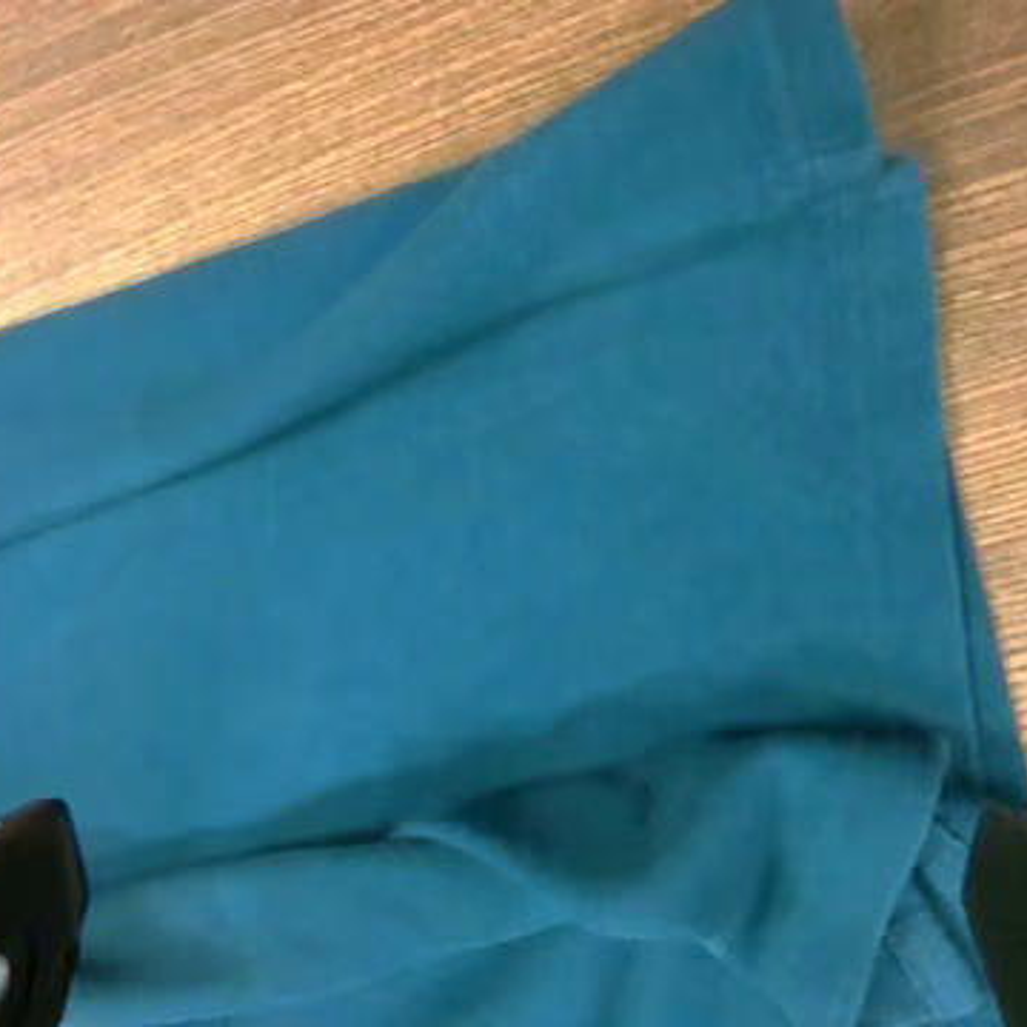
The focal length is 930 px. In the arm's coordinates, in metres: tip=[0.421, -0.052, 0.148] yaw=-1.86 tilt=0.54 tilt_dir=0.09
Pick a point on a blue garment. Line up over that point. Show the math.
Blue garment: pixel (403, 554)
Spot straight below the gripper: (673, 679)
Offset right in the picture: about -0.078 m
Offset up in the picture: about 0.033 m
Picture right, in the arm's axes = (cos(yaw), sin(yaw)) = (cos(-1.86), sin(-1.86)) = (-0.285, -0.958)
Picture up, in the arm's axes = (-sin(yaw), cos(yaw)) = (0.958, -0.285)
Move = offset right * picture right + offset up * picture up = -0.078 * (-0.285, -0.958) + 0.033 * (0.958, -0.285) = (0.054, 0.065) m
New position = tip + move = (0.421, -0.052) + (0.054, 0.065) = (0.475, 0.013) m
Distance to move = sqrt(0.054^2 + 0.065^2) = 0.085 m
Lined up to begin with (within 0.02 m)? 0.085 >= 0.02, so no
